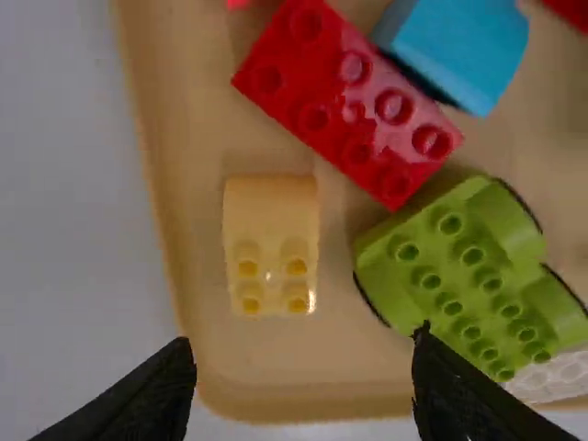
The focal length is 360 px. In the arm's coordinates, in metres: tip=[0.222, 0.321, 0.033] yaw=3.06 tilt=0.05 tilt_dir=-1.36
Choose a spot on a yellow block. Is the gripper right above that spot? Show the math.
Yellow block: at (272, 249)
Spot straight below the gripper: (304, 275)
Error right in the image ~ -0.011 m
Error up in the image ~ 0.011 m
Image right, in the arm's axes = (cos(yaw), sin(yaw)) = (cos(3.06), sin(3.06)) = (-0.997, 0.082)
Image up, in the arm's axes = (-sin(yaw), cos(yaw)) = (-0.082, -0.997)
Move = error right * image right + error up * image up = -0.011 * (-0.997, 0.082) + 0.011 * (-0.082, -0.997) = (0.010, -0.012) m
New position = tip + move = (0.222, 0.321) + (0.010, -0.012) = (0.232, 0.309) m
Distance to move = sqrt(0.010**2 + (-0.012)**2) = 0.016 m
Lined up (within 0.02 m)? 0.016 < 0.02, so yes
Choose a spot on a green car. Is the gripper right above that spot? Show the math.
Green car: at (469, 280)
Spot straight below the gripper: (304, 275)
Error right in the image ~ 0.060 m
Error up in the image ~ -0.001 m
Image right, in the arm's axes = (cos(yaw), sin(yaw)) = (cos(3.06), sin(3.06)) = (-0.997, 0.082)
Image up, in the arm's axes = (-sin(yaw), cos(yaw)) = (-0.082, -0.997)
Move = error right * image right + error up * image up = 0.060 * (-0.997, 0.082) + (-0.001) * (-0.082, -0.997) = (-0.060, 0.006) m
New position = tip + move = (0.222, 0.321) + (-0.060, 0.006) = (0.162, 0.327) m
Distance to move = sqrt((-0.060)**2 + 0.006**2) = 0.060 m
Lined up (within 0.02 m)? 0.060 >= 0.02, so no
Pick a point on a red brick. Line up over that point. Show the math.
Red brick: at (344, 101)
Spot straight below the gripper: (304, 275)
Error right in the image ~ 0.012 m
Error up in the image ~ 0.061 m
Image right, in the arm's axes = (cos(yaw), sin(yaw)) = (cos(3.06), sin(3.06)) = (-0.997, 0.082)
Image up, in the arm's axes = (-sin(yaw), cos(yaw)) = (-0.082, -0.997)
Move = error right * image right + error up * image up = 0.012 * (-0.997, 0.082) + 0.061 * (-0.082, -0.997) = (-0.017, -0.060) m
New position = tip + move = (0.222, 0.321) + (-0.017, -0.060) = (0.205, 0.261) m
Distance to move = sqrt((-0.017)**2 + (-0.060)**2) = 0.062 m
Lined up already (within 0.02 m)? 0.062 >= 0.02, so no
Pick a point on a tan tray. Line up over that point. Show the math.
Tan tray: at (313, 404)
Spot straight below the gripper: (304, 275)
Error right in the image ~ 0.004 m
Error up in the image ~ -0.090 m
Image right, in the arm's axes = (cos(yaw), sin(yaw)) = (cos(3.06), sin(3.06)) = (-0.997, 0.082)
Image up, in the arm's axes = (-sin(yaw), cos(yaw)) = (-0.082, -0.997)
Move = error right * image right + error up * image up = 0.004 * (-0.997, 0.082) + (-0.090) * (-0.082, -0.997) = (0.003, 0.090) m
New position = tip + move = (0.222, 0.321) + (0.003, 0.090) = (0.225, 0.411) m
Distance to move = sqrt(0.003**2 + 0.090**2) = 0.090 m
Lined up already (within 0.02 m)? 0.090 >= 0.02, so no
